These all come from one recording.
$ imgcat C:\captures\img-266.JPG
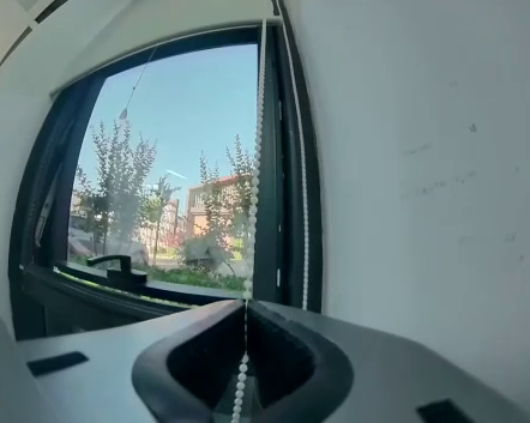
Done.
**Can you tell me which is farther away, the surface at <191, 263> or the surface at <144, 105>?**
surface at <144, 105>

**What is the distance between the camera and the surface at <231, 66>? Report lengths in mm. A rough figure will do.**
410

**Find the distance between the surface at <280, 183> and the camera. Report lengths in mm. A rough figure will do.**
266

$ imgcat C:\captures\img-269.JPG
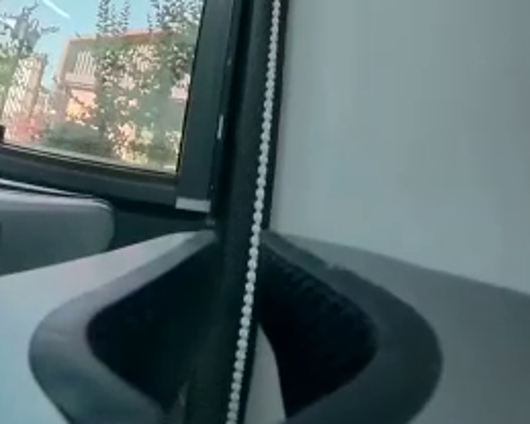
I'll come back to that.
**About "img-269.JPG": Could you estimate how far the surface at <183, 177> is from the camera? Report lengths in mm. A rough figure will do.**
282

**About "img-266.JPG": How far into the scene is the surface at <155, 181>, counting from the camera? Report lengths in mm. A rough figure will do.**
372

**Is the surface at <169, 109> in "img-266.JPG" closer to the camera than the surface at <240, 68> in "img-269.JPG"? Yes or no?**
no

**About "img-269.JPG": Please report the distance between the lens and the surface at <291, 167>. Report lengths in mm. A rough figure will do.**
236

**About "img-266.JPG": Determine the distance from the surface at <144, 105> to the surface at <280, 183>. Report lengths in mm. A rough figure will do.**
469

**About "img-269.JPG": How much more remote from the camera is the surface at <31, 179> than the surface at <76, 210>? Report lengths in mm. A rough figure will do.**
135

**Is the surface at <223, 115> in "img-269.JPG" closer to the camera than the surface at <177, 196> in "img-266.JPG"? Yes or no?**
yes

